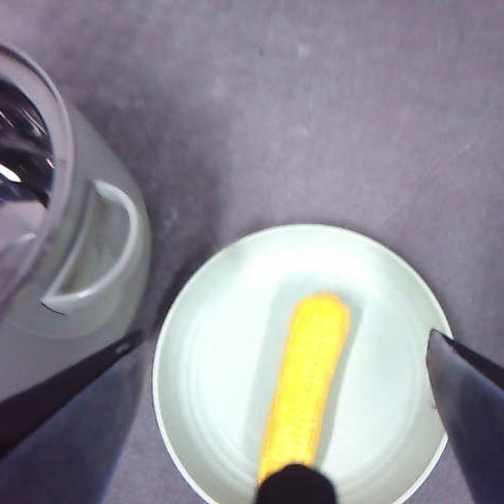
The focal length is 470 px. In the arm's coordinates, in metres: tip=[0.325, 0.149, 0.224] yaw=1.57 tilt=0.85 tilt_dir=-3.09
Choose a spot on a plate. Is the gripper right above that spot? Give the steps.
Plate: at (223, 335)
Where the gripper would land: (301, 424)
Gap right in the image ≈ -0.058 m
Gap up in the image ≈ 0.065 m
Image right, in the arm's axes = (cos(yaw), sin(yaw)) = (cos(1.57), sin(1.57)) = (0.001, 1.000)
Image up, in the arm's axes = (-sin(yaw), cos(yaw)) = (-1.000, 0.001)
Move = gap right × image right + gap up × image up = -0.058 × (0.001, 1.000) + 0.065 × (-1.000, 0.001) = (-0.065, -0.058) m
Goal = tip + move = (0.325, 0.149) + (-0.065, -0.058) = (0.260, 0.091) m
Length of the move = √((-0.065)² + (-0.058)²) = 0.087 m
Lined up (within 0.02 m)? 0.087 ≥ 0.02, so no
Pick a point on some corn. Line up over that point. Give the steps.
Corn: at (320, 320)
Where the gripper would land: (301, 424)
Gap right in the image ≈ 0.013 m
Gap up in the image ≈ 0.062 m
Image right, in the arm's axes = (cos(yaw), sin(yaw)) = (cos(1.57), sin(1.57)) = (0.001, 1.000)
Image up, in the arm's axes = (-sin(yaw), cos(yaw)) = (-1.000, 0.001)
Move = gap right × image right + gap up × image up = 0.013 × (0.001, 1.000) + 0.062 × (-1.000, 0.001) = (-0.062, 0.013) m
Goal = tip + move = (0.325, 0.149) + (-0.062, 0.013) = (0.263, 0.162) m
Length of the move = √((-0.062)² + 0.013²) = 0.063 m
Lined up before the move (within 0.02 m)? 0.063 ≥ 0.02, so no
